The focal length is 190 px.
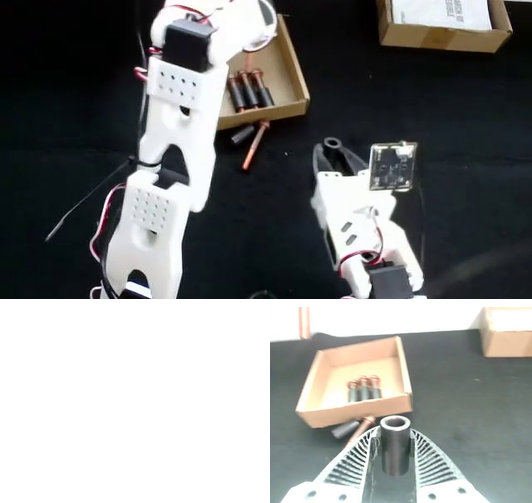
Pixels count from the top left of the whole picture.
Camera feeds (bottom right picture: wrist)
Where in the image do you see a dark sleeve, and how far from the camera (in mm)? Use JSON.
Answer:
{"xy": [395, 448], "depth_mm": 120}

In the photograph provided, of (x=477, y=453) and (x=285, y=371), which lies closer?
(x=477, y=453)

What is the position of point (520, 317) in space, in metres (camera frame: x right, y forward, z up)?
(0.220, 0.336, 0.154)

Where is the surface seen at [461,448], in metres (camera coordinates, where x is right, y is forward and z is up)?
(0.077, 0.229, -0.057)

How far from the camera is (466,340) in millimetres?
376

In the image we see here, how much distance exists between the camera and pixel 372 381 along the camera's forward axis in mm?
315

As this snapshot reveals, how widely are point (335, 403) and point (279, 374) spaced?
0.617ft

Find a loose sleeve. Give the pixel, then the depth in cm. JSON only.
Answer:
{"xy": [345, 428], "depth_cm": 26.0}

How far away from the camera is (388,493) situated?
0.701 ft

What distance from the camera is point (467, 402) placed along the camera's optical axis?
272 mm

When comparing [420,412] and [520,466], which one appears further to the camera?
[420,412]

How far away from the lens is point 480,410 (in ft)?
0.848

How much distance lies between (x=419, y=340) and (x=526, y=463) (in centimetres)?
30.4

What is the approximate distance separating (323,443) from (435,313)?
33.6 centimetres

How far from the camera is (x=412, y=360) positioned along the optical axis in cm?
36.8

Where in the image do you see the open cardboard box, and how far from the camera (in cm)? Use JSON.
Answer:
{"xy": [360, 409], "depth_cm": 25.5}

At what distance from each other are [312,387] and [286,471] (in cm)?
12.3

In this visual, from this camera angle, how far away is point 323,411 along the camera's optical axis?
256 millimetres

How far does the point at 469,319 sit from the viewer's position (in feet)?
1.303
